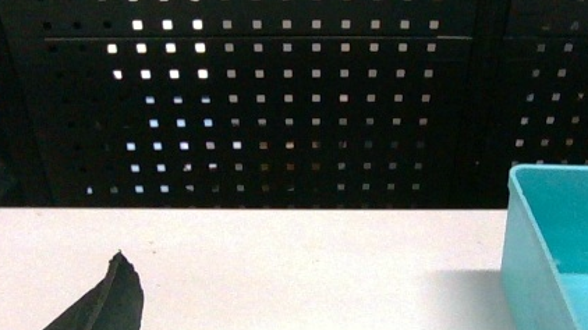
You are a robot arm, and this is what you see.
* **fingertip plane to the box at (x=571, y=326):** 13.5 cm.
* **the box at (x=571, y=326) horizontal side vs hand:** Right.
